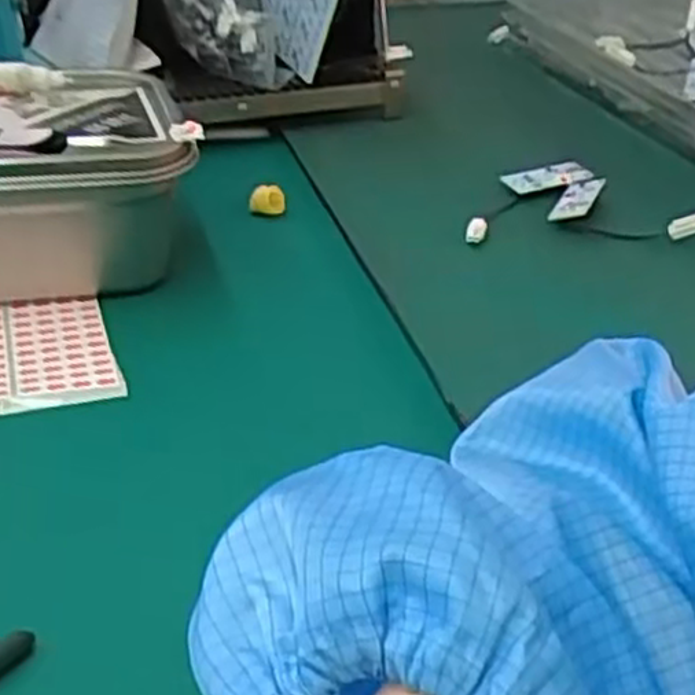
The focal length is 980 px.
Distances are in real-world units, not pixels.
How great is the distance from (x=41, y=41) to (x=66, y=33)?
5.0 centimetres

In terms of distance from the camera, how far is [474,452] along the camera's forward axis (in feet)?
1.172

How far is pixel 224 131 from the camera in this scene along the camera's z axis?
783mm

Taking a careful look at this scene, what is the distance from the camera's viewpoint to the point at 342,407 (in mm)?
537

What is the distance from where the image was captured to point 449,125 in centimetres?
82.8

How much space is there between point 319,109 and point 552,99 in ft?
0.736

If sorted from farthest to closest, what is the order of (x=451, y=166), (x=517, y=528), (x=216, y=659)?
(x=451, y=166) → (x=517, y=528) → (x=216, y=659)

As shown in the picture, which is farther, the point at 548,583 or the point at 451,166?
the point at 451,166

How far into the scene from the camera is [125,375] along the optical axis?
50.5cm

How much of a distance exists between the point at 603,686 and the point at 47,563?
270mm

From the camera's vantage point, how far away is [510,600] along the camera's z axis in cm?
20.9

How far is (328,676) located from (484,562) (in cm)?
4.3

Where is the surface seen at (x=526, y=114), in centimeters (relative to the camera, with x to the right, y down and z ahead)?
(15.5, -20.1, 84.5)

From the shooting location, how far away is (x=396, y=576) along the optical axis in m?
0.216

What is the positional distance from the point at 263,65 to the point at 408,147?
137mm

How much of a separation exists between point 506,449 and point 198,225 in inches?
13.52

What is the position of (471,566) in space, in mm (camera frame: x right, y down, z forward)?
(27, 47, 211)

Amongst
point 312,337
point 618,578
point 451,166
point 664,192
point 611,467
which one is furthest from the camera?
point 451,166

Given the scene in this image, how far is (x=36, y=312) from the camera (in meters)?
0.557

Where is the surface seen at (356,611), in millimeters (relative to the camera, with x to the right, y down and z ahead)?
(2, 57, 214)

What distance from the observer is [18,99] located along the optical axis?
59.7cm

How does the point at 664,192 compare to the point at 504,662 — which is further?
the point at 664,192

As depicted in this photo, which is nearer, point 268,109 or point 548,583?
point 548,583
